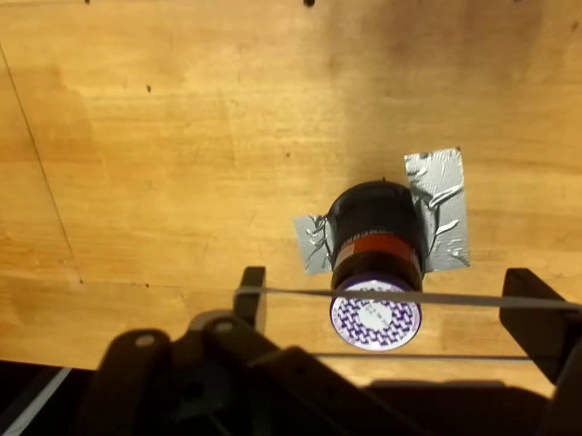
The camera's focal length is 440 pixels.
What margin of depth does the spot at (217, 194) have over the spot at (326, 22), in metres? 0.092 metres
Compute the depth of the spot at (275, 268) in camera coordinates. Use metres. 0.486 metres
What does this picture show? A dark jar with a patterned lid is taped to a wooden surface, with dark gripper parts in the foreground.
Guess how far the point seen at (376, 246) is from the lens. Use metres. 0.342 metres
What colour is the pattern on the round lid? The pattern on the lid is purple and white.
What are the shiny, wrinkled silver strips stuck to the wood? Pieces of duct tape
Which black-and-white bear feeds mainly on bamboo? The giant panda
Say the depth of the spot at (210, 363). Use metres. 0.110 metres
